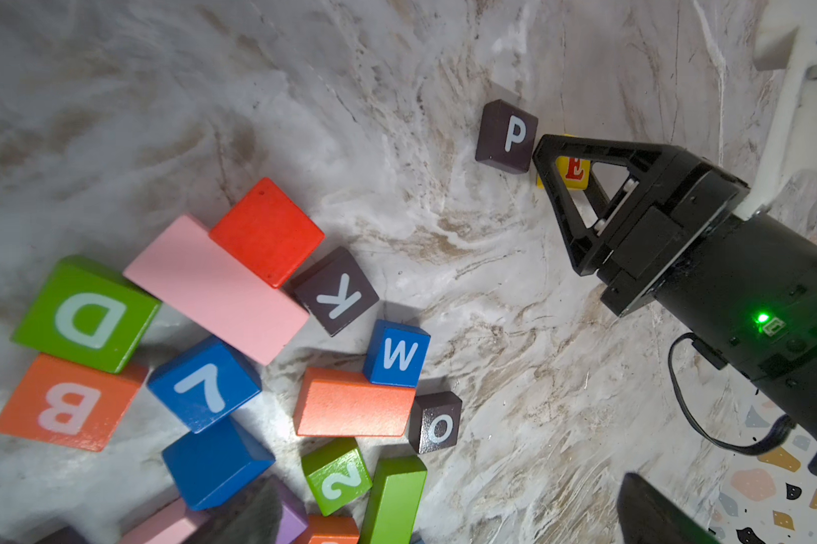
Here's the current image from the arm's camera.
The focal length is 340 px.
In this image, the long green block at 402,472 sits on the gripper's left.
To reach the long orange block at 342,405, the hand has to go left.
The approach-axis offset between the TCP and the cube at 335,470 is 6 cm.
